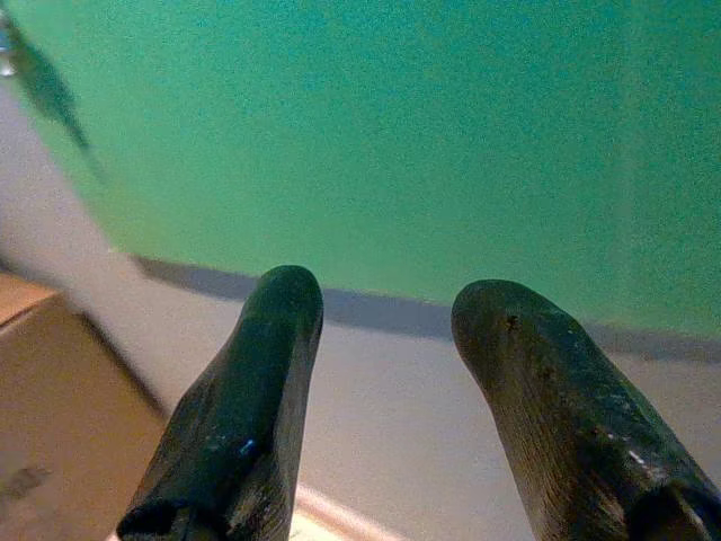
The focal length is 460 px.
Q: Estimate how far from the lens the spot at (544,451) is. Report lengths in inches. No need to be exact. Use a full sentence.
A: The depth of the spot at (544,451) is 3 in.
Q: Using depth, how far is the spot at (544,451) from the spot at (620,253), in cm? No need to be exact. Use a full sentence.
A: In the real scene, the spot at (544,451) and the spot at (620,253) are separated by 19 cm, point to point.
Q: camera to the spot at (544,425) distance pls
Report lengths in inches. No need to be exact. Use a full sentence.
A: The range from the camera to the spot at (544,425) is 3 in.
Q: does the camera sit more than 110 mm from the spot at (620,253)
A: yes
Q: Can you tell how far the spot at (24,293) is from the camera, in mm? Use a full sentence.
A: The depth of the spot at (24,293) is 868 mm.
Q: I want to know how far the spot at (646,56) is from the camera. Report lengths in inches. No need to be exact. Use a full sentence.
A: From the lens, the spot at (646,56) is about 7 in away.
